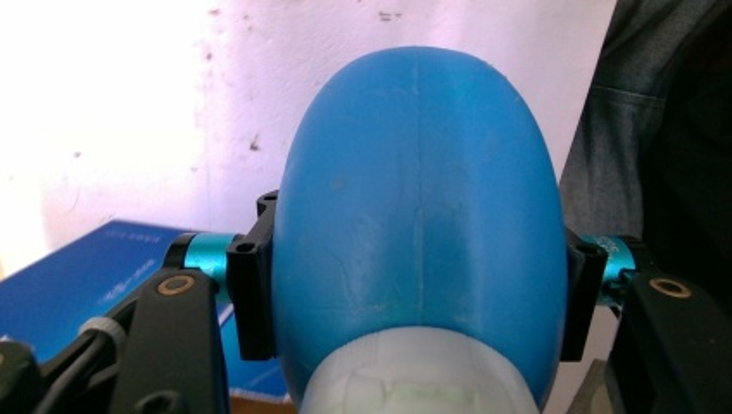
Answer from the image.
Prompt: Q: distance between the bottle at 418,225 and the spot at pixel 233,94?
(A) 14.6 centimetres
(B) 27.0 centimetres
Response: B

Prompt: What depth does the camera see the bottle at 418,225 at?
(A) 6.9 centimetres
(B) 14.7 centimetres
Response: A

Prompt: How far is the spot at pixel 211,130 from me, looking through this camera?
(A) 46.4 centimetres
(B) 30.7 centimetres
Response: B

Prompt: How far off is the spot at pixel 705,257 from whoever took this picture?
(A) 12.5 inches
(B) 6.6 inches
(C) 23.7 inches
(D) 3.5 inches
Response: A

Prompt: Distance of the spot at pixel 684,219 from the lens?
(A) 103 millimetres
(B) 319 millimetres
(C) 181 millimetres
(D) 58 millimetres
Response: B

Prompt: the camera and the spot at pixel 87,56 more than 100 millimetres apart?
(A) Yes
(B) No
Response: A

